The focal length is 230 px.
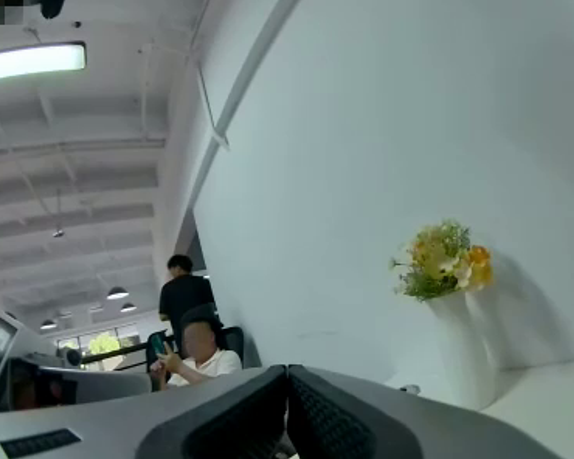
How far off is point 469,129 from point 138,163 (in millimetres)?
3953

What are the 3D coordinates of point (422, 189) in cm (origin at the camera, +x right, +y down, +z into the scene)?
(31.6, -9.5, 50.0)

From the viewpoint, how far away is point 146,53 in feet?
4.821

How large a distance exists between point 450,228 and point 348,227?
13.72 inches

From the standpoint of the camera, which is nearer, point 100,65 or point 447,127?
point 447,127

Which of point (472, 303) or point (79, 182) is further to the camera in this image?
point (79, 182)

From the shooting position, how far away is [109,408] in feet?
0.186

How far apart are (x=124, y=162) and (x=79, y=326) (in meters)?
4.329

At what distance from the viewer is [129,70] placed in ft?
5.915

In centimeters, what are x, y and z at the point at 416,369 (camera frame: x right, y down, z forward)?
(35.5, 38.0, 52.7)

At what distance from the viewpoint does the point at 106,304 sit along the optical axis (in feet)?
15.353

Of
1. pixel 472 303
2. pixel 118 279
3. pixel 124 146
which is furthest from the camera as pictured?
pixel 118 279

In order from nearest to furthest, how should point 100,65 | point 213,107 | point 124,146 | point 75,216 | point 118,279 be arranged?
point 213,107 < point 100,65 < point 124,146 < point 75,216 < point 118,279

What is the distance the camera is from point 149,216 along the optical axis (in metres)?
4.356

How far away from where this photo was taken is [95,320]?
4.513 metres

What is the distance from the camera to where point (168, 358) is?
107.6 centimetres

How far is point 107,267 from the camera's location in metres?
4.706

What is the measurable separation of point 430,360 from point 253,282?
0.967 m

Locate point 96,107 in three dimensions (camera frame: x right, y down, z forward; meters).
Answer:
(-2.050, -1.351, 1.999)

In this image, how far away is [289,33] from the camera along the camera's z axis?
81.4 centimetres

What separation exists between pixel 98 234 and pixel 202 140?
4.239 metres

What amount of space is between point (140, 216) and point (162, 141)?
7.183 ft

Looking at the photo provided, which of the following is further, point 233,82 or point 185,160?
point 185,160
